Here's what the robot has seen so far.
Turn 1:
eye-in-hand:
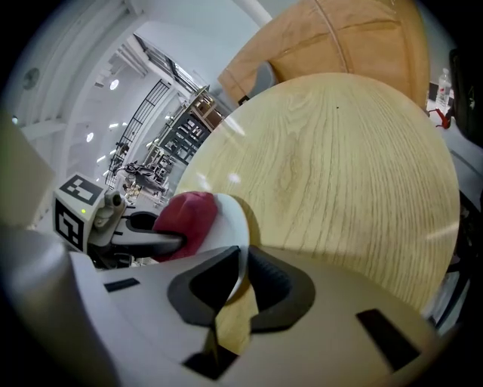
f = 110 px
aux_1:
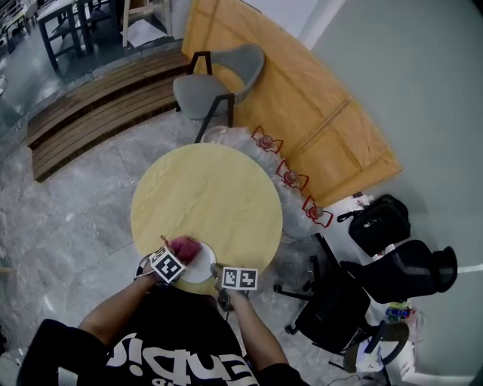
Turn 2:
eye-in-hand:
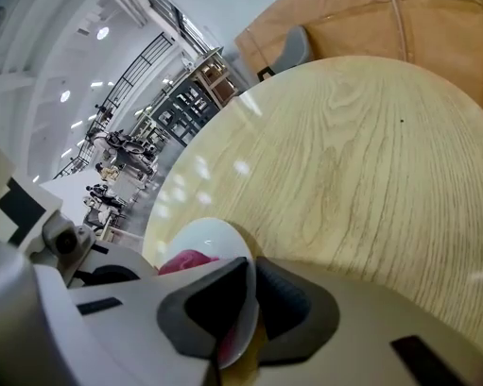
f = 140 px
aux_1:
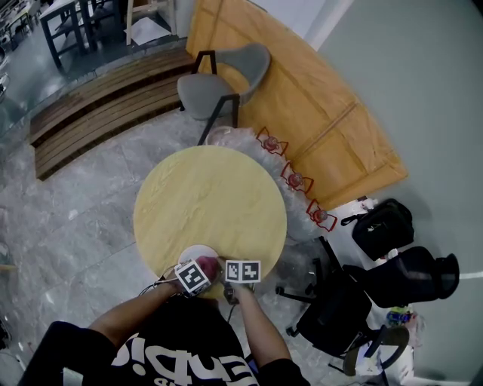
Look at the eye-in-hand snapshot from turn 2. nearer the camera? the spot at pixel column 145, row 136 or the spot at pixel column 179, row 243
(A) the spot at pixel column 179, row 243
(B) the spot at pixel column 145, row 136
(A)
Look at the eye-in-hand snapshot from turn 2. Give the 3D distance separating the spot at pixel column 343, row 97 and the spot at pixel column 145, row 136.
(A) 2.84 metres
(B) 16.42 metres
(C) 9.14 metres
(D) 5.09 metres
(D)
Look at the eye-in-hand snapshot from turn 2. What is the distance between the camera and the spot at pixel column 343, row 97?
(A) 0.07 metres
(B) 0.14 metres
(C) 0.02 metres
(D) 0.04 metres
(B)
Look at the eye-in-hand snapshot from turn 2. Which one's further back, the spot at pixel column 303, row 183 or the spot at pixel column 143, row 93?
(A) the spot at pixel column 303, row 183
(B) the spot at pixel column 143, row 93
(B)
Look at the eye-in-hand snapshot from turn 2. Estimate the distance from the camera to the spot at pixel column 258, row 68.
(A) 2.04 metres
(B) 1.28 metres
(B)
